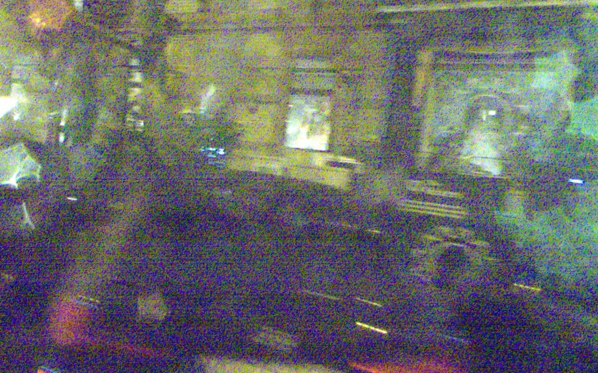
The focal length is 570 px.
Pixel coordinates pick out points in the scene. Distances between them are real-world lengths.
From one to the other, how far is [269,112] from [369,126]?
7.54 feet

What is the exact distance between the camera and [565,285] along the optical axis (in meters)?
3.37

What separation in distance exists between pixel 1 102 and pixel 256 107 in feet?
29.1

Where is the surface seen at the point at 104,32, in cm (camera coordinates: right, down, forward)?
(-353, -271, 1006)

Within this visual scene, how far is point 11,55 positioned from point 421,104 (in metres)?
12.3

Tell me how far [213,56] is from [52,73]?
5.46 metres

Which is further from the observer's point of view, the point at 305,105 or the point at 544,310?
the point at 305,105

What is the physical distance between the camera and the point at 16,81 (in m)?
16.5

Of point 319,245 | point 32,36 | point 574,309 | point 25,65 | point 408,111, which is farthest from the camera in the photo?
point 25,65

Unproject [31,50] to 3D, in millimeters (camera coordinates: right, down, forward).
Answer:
(-7777, -3822, 15835)

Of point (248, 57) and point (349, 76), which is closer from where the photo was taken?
point (349, 76)

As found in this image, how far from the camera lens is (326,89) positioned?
1233cm

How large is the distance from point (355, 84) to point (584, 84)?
156 inches

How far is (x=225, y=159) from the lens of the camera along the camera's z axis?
839 cm

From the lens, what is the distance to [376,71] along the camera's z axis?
11.8 meters

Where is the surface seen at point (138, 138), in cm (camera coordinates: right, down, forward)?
(-265, -76, 916)

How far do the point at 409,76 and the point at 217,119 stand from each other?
12.6ft

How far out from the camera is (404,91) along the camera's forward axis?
37.3 feet

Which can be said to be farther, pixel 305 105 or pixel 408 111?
pixel 305 105

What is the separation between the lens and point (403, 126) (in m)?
11.4

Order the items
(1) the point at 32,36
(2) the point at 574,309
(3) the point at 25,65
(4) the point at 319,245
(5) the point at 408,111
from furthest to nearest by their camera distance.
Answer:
(3) the point at 25,65 → (1) the point at 32,36 → (5) the point at 408,111 → (2) the point at 574,309 → (4) the point at 319,245

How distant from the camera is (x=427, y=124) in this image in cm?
1128

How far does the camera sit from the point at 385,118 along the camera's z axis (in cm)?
1150
